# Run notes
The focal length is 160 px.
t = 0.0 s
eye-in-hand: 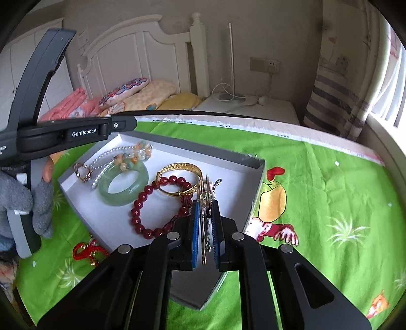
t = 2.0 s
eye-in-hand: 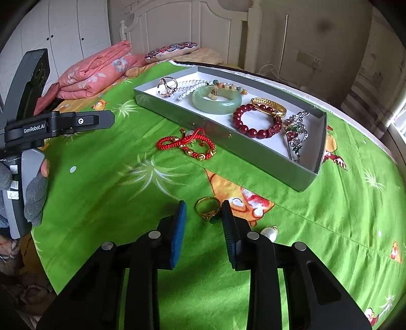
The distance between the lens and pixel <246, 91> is 24.3cm.
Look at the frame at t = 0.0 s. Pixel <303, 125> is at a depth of 60.8cm.
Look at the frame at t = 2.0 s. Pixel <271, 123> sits 20.9cm from the camera.
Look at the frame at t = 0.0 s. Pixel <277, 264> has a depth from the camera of 6.2cm.
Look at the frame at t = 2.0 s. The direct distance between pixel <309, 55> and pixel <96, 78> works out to 134.6cm.
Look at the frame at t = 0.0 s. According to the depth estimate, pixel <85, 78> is 115.5cm from the camera.
